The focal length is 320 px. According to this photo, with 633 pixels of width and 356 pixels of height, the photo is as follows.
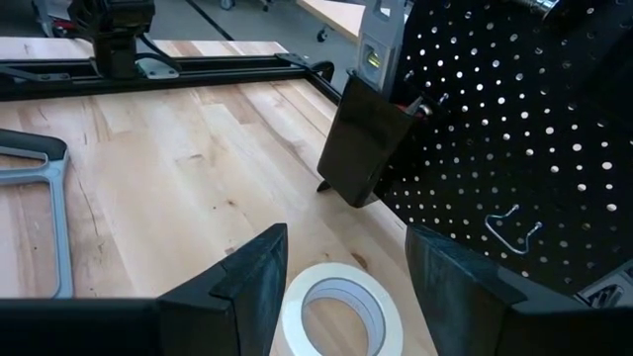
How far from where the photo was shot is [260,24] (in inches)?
124.29

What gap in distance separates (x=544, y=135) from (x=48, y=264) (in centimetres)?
46.5

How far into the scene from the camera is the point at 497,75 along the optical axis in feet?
1.01

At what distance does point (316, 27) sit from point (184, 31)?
1559 millimetres

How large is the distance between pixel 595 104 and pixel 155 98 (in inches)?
21.67

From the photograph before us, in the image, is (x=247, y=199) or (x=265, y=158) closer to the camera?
(x=247, y=199)

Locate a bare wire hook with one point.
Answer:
(503, 240)

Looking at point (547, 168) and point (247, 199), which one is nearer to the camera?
point (547, 168)

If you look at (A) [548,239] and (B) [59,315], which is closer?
(B) [59,315]

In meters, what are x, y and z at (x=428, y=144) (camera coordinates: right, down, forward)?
(0.131, -0.041, 0.378)

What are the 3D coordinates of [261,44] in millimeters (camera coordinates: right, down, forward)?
(-138, -327, 776)

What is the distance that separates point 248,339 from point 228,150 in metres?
0.42

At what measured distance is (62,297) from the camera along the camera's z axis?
0.865 feet

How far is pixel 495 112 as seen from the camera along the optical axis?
0.32 metres

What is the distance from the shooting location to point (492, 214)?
1.121ft

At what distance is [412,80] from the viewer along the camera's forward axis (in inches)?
14.70

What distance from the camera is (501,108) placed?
0.31m

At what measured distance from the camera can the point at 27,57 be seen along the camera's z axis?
476mm
